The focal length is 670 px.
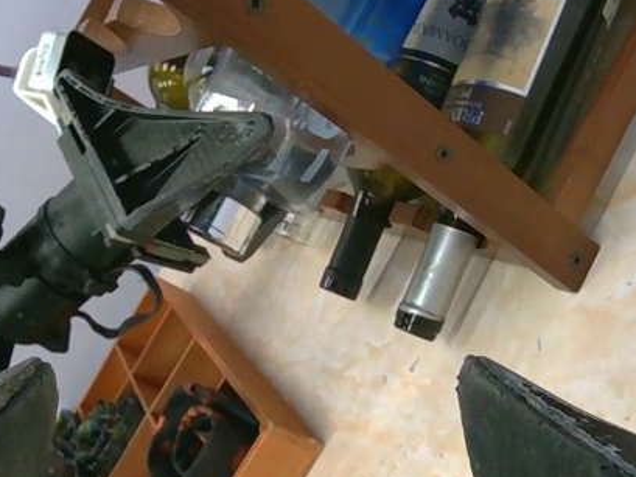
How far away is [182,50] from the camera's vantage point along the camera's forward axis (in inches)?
13.25

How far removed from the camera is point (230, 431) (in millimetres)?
454

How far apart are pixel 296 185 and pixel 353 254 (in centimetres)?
15.5

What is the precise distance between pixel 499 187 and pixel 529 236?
0.035m

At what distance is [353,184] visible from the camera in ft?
1.654

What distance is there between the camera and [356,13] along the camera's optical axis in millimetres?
342

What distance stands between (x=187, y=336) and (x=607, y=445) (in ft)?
1.993

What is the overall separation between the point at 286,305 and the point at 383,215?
0.149 meters

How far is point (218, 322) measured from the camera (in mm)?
681

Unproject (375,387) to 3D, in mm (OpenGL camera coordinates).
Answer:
(39, -102, -458)

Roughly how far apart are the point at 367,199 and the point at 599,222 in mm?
162

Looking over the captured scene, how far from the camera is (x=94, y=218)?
32.9 centimetres

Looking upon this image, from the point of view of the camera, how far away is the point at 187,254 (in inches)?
13.90

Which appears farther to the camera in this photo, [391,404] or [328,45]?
[391,404]

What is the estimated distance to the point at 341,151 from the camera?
1.143ft

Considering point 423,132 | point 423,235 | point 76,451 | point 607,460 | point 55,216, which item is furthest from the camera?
point 76,451

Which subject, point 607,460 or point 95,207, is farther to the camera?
point 95,207

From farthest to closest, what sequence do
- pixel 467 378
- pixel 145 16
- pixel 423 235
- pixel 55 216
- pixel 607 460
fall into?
pixel 423 235, pixel 55 216, pixel 145 16, pixel 467 378, pixel 607 460

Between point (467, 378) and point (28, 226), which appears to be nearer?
point (467, 378)

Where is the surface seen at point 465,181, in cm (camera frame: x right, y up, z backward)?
(6.9, 2.7, -32.5)

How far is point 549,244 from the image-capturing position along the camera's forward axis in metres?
0.359

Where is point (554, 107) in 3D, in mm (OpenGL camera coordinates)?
(134, 74, -398)

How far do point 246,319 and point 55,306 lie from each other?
28.3cm
